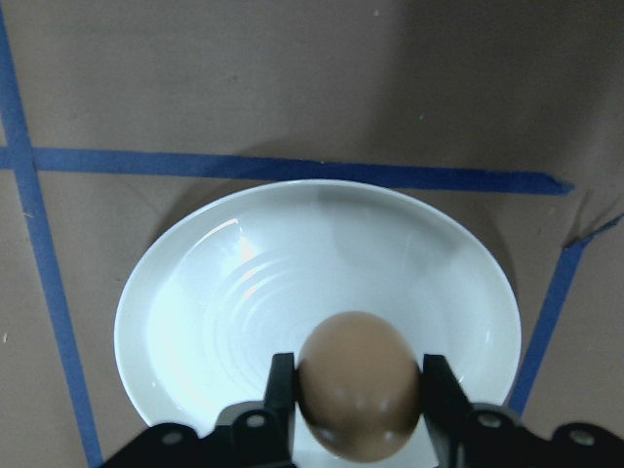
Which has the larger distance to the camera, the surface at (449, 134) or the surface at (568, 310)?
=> The surface at (568, 310).
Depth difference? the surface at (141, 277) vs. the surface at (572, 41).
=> 2.8 centimeters.
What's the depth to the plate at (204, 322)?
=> 21.2 centimeters.
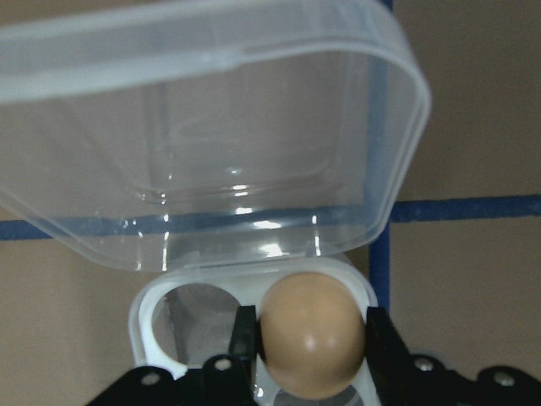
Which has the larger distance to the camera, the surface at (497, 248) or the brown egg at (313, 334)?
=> The surface at (497, 248).
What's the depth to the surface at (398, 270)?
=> 18.9 centimeters.
